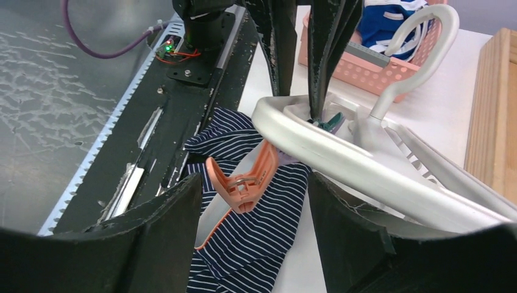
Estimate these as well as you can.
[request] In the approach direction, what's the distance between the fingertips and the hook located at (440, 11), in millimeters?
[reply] ~112 mm
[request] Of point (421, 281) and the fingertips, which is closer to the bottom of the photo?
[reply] point (421, 281)
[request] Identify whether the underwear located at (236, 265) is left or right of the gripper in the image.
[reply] left
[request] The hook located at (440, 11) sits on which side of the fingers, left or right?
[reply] right
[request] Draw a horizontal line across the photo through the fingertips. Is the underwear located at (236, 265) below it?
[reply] yes
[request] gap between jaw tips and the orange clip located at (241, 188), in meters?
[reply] ~0.012 m
